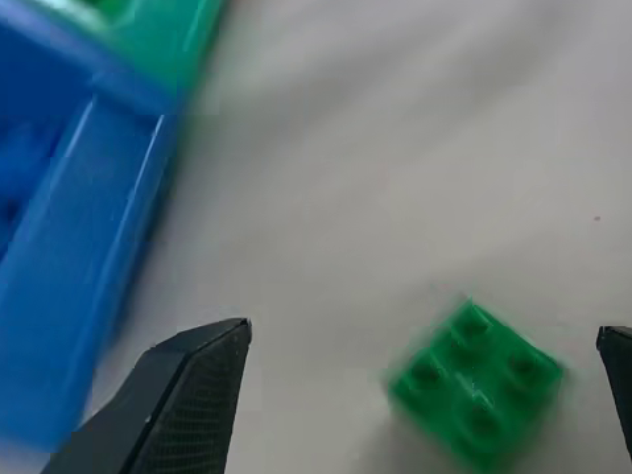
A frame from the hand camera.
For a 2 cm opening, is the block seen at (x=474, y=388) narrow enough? No
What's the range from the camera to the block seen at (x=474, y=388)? The picture puts the block seen at (x=474, y=388) at a depth of 12.1 cm.
